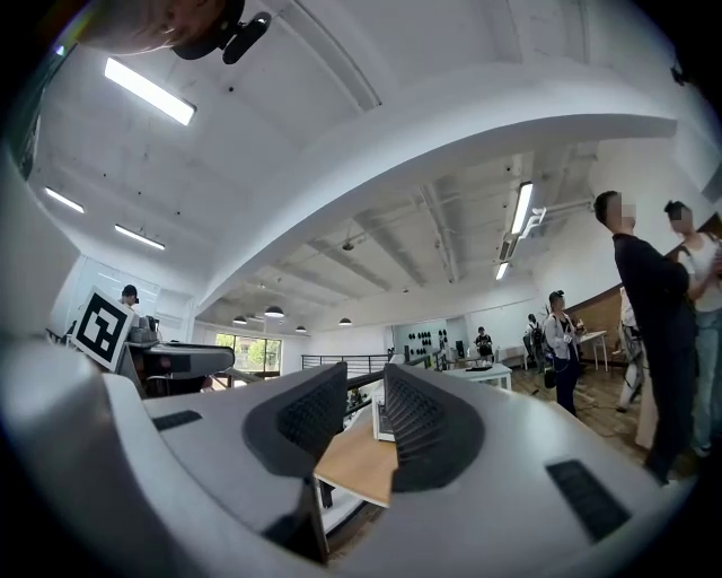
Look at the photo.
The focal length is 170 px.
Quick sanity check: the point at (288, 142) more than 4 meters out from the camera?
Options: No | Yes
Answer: No
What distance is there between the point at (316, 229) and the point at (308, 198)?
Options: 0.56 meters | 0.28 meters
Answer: 0.28 meters
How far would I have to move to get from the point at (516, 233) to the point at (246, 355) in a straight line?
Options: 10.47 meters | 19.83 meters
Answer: 10.47 meters
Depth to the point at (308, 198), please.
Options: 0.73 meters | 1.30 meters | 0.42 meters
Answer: 1.30 meters
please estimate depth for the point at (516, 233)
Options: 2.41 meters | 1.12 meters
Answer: 2.41 meters
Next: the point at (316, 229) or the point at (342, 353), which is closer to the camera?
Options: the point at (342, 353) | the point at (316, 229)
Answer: the point at (316, 229)
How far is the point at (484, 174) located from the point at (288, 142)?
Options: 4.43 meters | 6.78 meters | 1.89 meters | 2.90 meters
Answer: 2.90 meters
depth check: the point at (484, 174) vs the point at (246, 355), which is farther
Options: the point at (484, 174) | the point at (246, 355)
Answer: the point at (246, 355)
